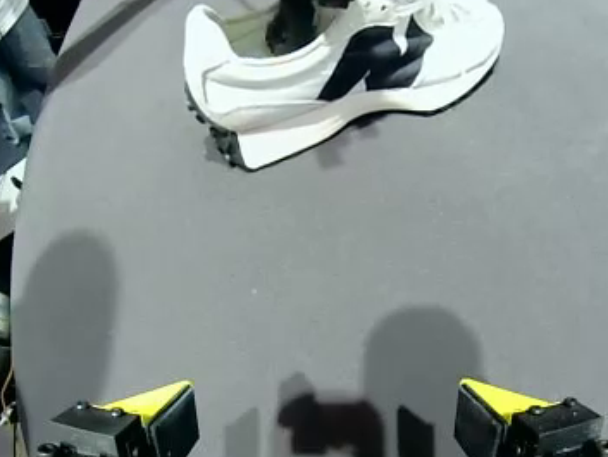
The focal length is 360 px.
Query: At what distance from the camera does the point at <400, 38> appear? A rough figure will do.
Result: 0.23 meters
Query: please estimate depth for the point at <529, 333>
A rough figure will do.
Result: 0.20 meters
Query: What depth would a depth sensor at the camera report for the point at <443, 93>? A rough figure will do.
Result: 0.27 meters
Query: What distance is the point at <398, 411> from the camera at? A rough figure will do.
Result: 0.19 meters
